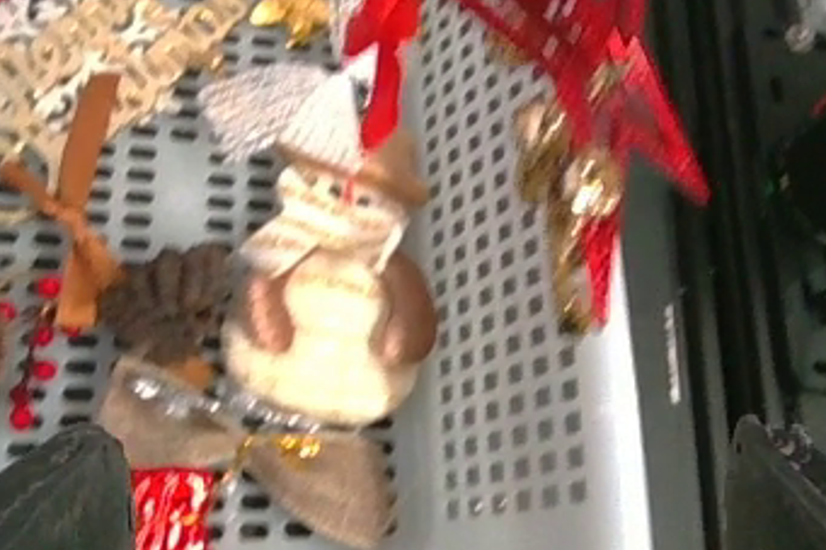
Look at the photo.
would the gripper's fingertips end up short of the red glittery ornament at (170, 495) after going 36 centimeters forward?
Options: No | Yes
No
In this image, should the gripper shift left or right to narrow the gap between itself and the red glittery ornament at (170, 495)?
Options: right | left
left
Gripper should approach the red glittery ornament at (170, 495). Up or down in the image?
Options: down | up
down
